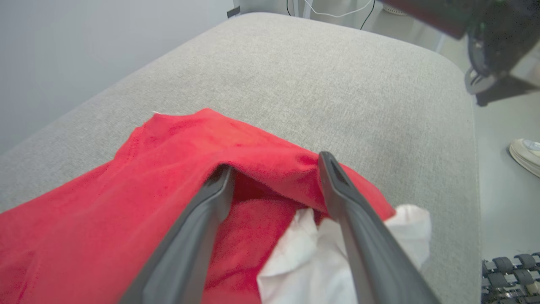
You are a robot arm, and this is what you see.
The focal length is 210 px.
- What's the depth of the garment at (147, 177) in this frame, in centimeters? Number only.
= 15.4
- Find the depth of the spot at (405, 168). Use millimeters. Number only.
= 206
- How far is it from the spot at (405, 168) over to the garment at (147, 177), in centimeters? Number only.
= 23.6
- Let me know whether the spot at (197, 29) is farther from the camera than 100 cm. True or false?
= False.
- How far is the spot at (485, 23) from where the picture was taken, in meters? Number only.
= 0.077
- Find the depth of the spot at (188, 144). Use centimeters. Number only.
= 17.2
